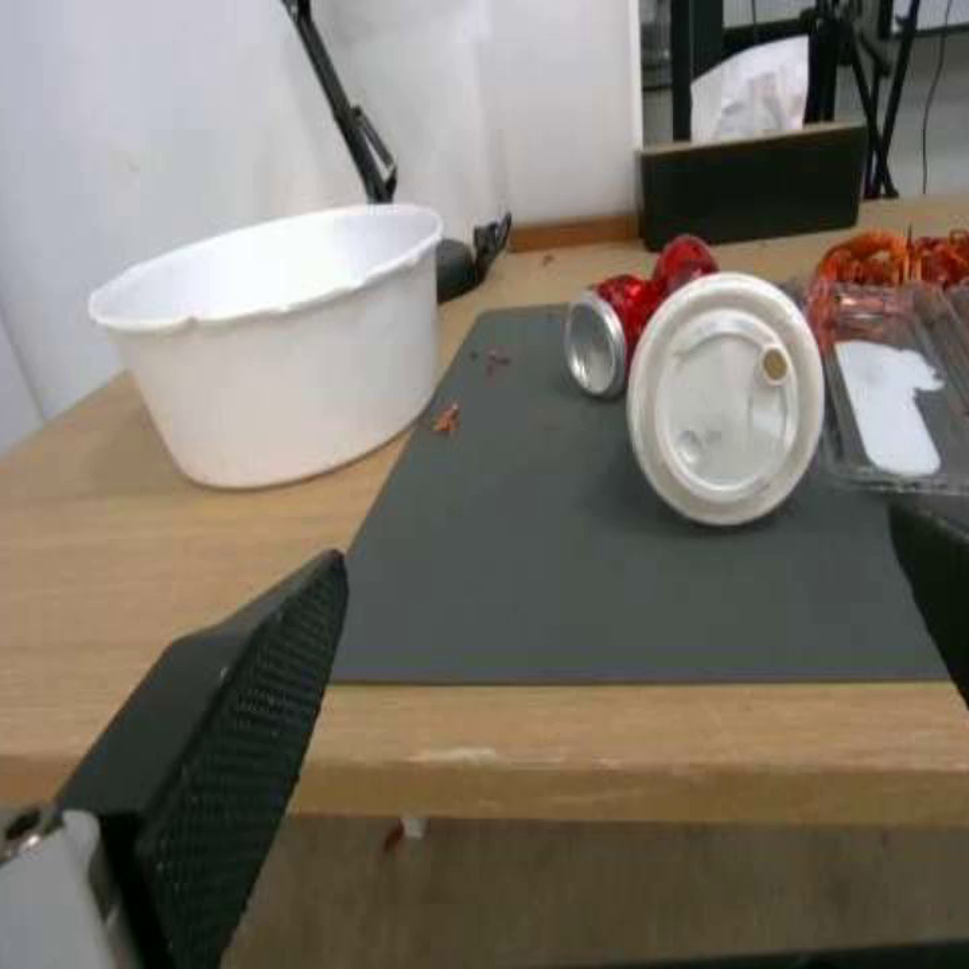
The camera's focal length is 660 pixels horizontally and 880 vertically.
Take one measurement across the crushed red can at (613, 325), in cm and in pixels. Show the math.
Physical size ≈ 13.2 cm
Edges: (573, 377), (684, 236)
Size in pixels = √((684 − 573)² + (377 − 236)²) = 179 px
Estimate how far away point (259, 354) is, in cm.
36.9
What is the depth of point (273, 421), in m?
0.39
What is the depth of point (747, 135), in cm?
70.9
